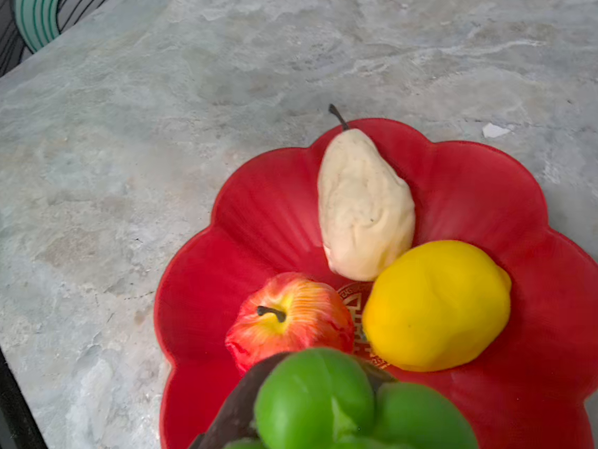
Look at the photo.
Which lies at the greater depth: the spot at column 304, row 62 or the spot at column 436, row 435? Reply in plain English.
=> My answer is the spot at column 304, row 62.
What distance is the red apple @ column 288, row 321 from the camera at? Reply in plain English.
=> Maybe 18.2 centimetres.
Compare the cream pear @ column 365, row 212 with the yellow lemon @ column 436, row 304: which one is closer to the camera? Reply in plain English.
=> Should be the yellow lemon.
Of the spot at column 537, row 261 and the spot at column 240, row 18, which lies nearer to the camera? Reply in plain English.
=> Pretty sure it's the spot at column 537, row 261.
How far is the spot at column 560, row 227 from where the picture was taken? Reply in plain English.
=> I'd say 24.1 centimetres.
Find the real distance, not the image one, between the red apple @ column 288, row 321 and the yellow lemon @ column 436, row 304. Reply in plain English.
=> About 7.7 centimetres, straight-line.
What's the z-distance of the spot at column 0, row 349 from the camera? Reply in plain English.
=> The spot at column 0, row 349 sits about 31.1 centimetres away.
